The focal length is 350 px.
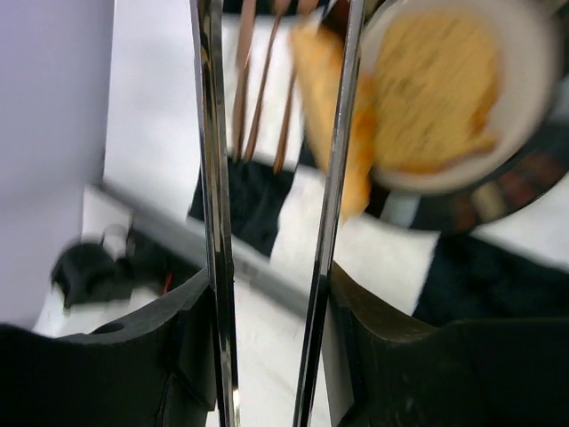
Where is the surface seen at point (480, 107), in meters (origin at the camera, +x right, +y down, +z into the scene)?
(0.129, -0.072, 0.232)

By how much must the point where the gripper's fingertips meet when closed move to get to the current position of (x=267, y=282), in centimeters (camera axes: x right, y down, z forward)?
(-1.7, 5.9, 26.7)

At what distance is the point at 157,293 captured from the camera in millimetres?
528

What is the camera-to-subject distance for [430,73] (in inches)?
9.77

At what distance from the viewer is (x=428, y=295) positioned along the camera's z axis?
0.941 ft

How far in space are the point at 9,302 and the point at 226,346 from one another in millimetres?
766

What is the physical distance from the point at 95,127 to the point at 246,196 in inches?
17.73

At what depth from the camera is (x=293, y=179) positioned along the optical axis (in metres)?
0.36

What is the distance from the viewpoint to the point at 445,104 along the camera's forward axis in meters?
0.24

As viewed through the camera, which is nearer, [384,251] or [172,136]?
[384,251]

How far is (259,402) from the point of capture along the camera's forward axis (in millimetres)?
443

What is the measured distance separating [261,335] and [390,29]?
1.139 feet

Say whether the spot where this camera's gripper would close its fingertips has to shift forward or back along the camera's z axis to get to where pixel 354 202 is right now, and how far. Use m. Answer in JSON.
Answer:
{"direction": "forward", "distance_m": 0.120}

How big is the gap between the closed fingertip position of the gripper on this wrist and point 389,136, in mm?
169

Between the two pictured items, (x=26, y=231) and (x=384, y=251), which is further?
(x=26, y=231)

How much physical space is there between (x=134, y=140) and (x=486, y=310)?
53.3cm

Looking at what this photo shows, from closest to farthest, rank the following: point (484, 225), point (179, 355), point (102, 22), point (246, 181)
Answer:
point (179, 355), point (484, 225), point (246, 181), point (102, 22)

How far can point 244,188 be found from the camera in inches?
16.05

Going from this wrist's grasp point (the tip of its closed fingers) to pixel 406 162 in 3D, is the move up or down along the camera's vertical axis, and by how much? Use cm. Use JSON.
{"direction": "up", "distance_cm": 6.0}

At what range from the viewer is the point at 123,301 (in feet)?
1.56

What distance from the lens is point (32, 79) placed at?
1.901 ft

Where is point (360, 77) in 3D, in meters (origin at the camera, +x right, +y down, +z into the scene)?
(0.060, -0.112, 0.284)

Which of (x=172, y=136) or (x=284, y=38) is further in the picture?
(x=172, y=136)

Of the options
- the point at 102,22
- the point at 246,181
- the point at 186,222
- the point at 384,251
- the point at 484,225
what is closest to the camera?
the point at 484,225

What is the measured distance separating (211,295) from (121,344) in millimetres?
50

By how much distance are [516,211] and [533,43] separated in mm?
108

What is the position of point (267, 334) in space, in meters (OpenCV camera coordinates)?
(-0.023, 0.143, 0.421)
